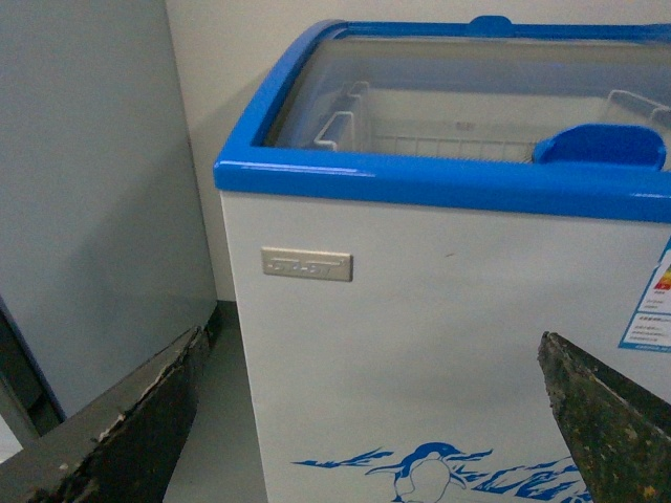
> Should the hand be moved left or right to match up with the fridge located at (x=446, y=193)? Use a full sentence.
Measured against the claw, the fridge located at (x=446, y=193) lies right.
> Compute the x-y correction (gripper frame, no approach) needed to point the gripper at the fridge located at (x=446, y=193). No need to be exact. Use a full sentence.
The sideways and vertical offset from the gripper's axis to the fridge located at (x=446, y=193) is 2 in to the right and 1 in down.
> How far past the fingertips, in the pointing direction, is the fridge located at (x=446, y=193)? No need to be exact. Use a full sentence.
For the fingertips to be even with the fridge located at (x=446, y=193), the arm must advance 7 in.
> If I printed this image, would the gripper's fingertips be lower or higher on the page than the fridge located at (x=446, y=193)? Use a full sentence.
The gripper's fingertips are lower in the image.
